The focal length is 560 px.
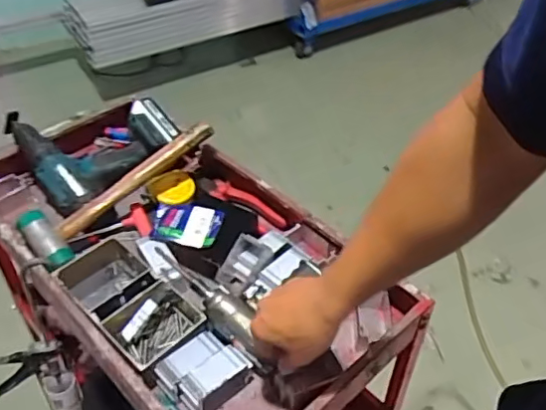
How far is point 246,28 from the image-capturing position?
225.8 cm

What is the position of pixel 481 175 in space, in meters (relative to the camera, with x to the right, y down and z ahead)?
(0.150, -0.021, 0.411)

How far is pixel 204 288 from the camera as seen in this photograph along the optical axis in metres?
0.710

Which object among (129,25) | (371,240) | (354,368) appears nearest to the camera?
(371,240)

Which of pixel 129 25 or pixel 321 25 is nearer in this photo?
pixel 129 25

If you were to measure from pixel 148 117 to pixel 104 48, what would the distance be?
1.208 metres

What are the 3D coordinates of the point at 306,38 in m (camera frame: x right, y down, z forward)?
(0.144, -0.715, 2.410)

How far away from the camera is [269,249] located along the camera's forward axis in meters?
0.763

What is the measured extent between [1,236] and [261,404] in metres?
0.422

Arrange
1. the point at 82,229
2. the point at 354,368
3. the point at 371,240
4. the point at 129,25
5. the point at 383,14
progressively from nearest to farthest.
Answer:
1. the point at 371,240
2. the point at 354,368
3. the point at 82,229
4. the point at 129,25
5. the point at 383,14

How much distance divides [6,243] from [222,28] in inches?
64.40

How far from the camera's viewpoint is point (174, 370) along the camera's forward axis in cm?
64.2

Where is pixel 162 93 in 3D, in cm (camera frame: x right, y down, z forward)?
(-46.3, -46.9, 232.7)

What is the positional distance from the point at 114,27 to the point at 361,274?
177.1 cm

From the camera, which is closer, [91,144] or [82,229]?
[82,229]

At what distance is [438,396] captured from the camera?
136.7 cm

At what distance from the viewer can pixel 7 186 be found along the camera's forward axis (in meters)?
0.877

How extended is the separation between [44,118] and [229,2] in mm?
913

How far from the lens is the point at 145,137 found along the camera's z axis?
930 millimetres

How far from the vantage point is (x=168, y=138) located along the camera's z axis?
3.034 feet

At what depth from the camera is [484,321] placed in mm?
1683

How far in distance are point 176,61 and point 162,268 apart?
5.801 feet

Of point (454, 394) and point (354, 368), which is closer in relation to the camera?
point (354, 368)
